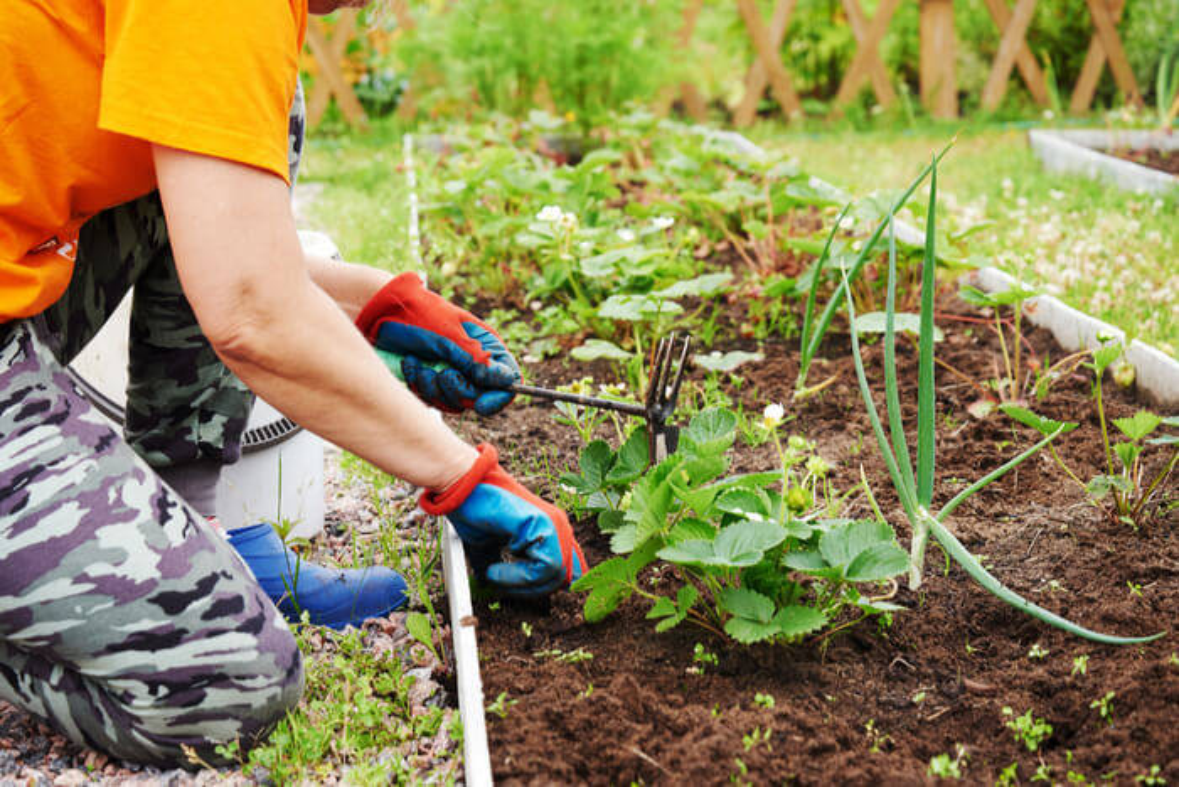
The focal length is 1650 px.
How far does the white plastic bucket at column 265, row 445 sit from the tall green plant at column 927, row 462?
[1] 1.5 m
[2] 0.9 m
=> [2]
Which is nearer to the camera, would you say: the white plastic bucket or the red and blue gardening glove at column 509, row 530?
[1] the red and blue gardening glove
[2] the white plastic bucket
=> [1]
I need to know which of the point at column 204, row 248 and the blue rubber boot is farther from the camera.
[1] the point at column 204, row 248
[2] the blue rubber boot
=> [2]
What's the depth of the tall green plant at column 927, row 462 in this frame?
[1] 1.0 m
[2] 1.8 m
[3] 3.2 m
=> [2]
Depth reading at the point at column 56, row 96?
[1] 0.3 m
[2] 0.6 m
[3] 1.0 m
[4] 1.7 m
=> [4]
